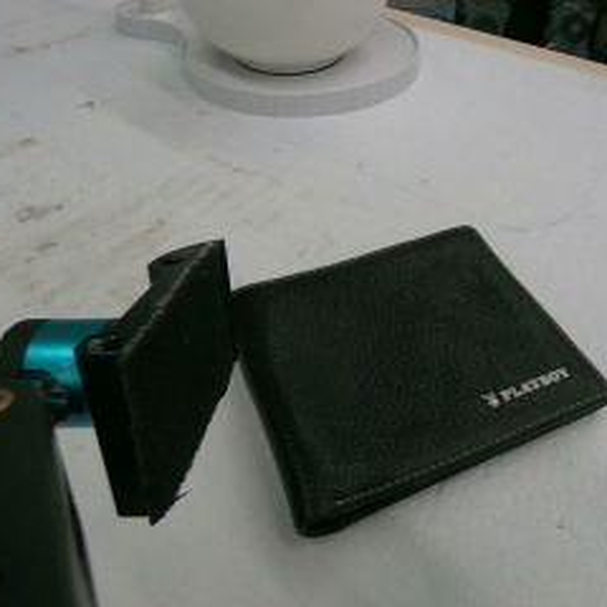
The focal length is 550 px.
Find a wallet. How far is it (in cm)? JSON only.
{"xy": [416, 370], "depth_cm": 18.6}
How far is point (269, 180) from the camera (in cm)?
29.2
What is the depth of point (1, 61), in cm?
39.5
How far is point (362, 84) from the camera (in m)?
0.345
